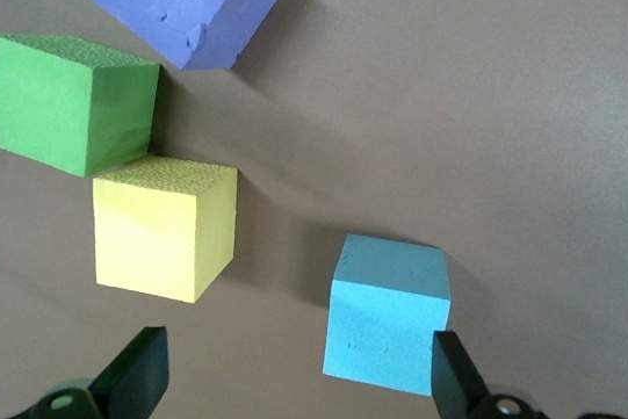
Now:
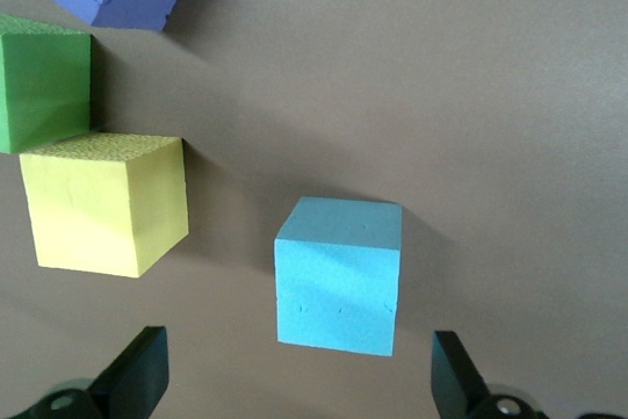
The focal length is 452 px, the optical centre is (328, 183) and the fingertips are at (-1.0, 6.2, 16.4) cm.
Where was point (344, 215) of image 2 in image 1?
[392, 257]
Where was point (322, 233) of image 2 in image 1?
[375, 277]
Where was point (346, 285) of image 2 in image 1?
[396, 328]
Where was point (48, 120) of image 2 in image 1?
[116, 144]
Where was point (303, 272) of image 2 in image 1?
[356, 312]
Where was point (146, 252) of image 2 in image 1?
[202, 279]
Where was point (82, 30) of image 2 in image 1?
[154, 61]
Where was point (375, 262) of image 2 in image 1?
[426, 309]
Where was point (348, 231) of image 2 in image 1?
[399, 276]
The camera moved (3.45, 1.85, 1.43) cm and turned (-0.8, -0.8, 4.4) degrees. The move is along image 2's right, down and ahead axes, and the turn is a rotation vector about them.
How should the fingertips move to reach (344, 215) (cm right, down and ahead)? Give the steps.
Match in image 1: (392, 257)
Lens distortion: small
Without the rotation = (392, 257) rotated by (0.8, 0.8, -4.4) degrees = (404, 245)
Shift in x = 404 − 344 = 60 px
Pixels from centre = 404 − 328 = 76 px
Depth = (focal length × move right − pixels from centre × move ahead) ÷ shift = (452 × 3.45 − 76 × 1.43) ÷ 60 = (1559.4 − 108.68) ÷ 60 = 1450.72 ÷ 60 = 24.2 cm
Right of the camera = (x − centre x) × depth ÷ focal length = (344 − 328) × 24.2 ÷ 452 = 0.9 cm
Down from the camera = (y − centre y) × depth ÷ focal length = (215 − 183) × 24.2 ÷ 452 = 1.7 cm
Offset = (right, down, depth) − fingertips = (0.9, 1.7, 24.2) − (-1.0, 6.2, 16.4) = (1.9, -4.5, 7.8) cm
Is that point where the fingertips would close? no
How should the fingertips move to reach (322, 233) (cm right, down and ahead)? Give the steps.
Match in image 1: (375, 277)
Lens distortion: small
Without the rotation = (375, 277) rotated by (0.8, 0.8, -4.4) degrees = (388, 266)
Shift in x = 388 − 322 = 66 px
Pixels from centre = 388 − 328 = 60 px
Depth = (focal length × move right − pixels from centre × move ahead) ÷ shift = (452 × 3.45 − 60 × 1.43) ÷ 66 = (1559.4 − 85.8) ÷ 66 = 1473.6 ÷ 66 = 22.3 cm
Right of the camera = (x − centre x) × depth ÷ focal length = (322 − 328) × 22.3 ÷ 452 = -0.3 cm
Down from the camera = (y − centre y) × depth ÷ focal length = (233 − 183) × 22.3 ÷ 452 = 2.5 cm
Offset = (right, down, depth) − fingertips = (-0.3, 2.5, 22.3) − (-1.0, 6.2, 16.4) = (0.7, -3.7, 5.9) cm
Is that point where the fingertips would close? no
